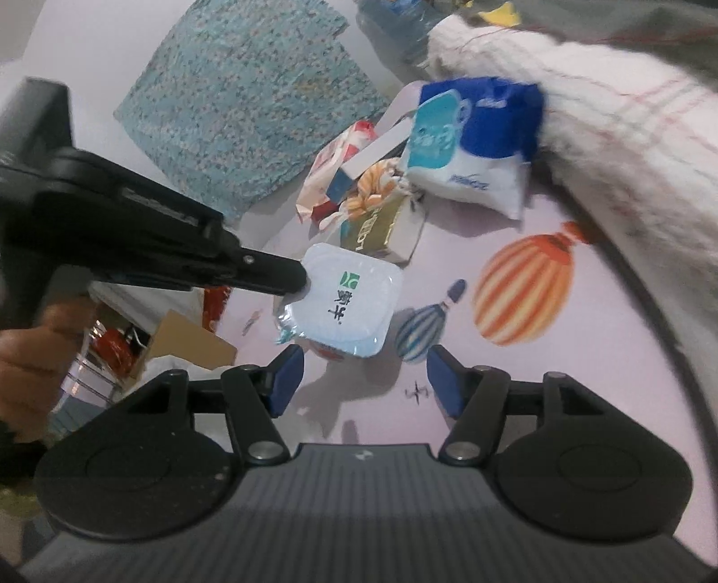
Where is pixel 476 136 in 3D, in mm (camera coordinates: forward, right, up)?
(178, 66, 84)

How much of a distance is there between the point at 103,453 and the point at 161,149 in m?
2.142

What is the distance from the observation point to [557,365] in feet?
0.422

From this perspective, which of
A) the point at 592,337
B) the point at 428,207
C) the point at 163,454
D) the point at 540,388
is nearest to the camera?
the point at 163,454

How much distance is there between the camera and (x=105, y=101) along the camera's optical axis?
1.397 m

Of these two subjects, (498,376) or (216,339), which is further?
(216,339)

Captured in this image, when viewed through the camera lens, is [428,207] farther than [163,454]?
Yes

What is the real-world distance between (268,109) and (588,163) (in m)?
1.771

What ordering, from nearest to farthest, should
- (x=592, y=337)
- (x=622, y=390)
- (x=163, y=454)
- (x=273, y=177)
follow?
(x=163, y=454) → (x=622, y=390) → (x=592, y=337) → (x=273, y=177)

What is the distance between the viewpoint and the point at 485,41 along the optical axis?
0.229 metres

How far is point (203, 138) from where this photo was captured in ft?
5.341

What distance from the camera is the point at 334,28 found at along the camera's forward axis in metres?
1.307

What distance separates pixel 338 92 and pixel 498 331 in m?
1.689

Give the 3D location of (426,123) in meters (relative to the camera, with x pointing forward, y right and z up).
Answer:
(0.234, 0.047, 0.119)

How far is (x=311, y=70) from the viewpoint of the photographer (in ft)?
4.743

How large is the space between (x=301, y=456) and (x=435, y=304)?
0.166 metres

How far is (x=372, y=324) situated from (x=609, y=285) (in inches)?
4.56

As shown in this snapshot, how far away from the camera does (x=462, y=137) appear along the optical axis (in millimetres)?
191

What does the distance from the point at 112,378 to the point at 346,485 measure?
114.57 inches

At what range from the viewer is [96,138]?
1.406 m

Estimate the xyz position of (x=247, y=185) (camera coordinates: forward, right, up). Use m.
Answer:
(1.813, -0.681, 0.540)

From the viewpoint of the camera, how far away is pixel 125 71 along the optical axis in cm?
131.3

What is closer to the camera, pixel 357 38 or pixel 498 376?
pixel 498 376
